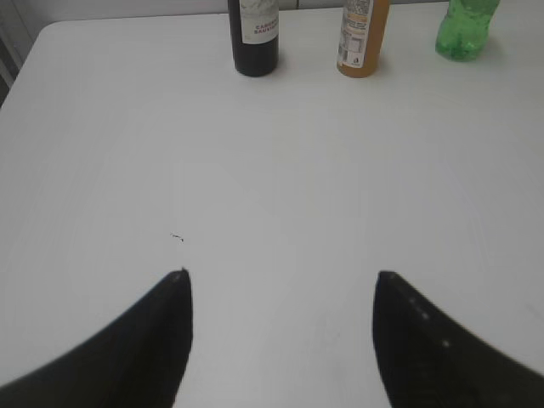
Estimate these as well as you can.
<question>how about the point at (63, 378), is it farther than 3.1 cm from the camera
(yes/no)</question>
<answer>yes</answer>
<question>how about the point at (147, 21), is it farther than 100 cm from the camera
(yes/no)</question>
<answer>no</answer>
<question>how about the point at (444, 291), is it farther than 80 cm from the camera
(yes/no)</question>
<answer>no</answer>
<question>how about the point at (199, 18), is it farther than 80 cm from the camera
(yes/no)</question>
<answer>no</answer>
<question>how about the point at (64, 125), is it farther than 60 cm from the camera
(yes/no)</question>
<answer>no</answer>
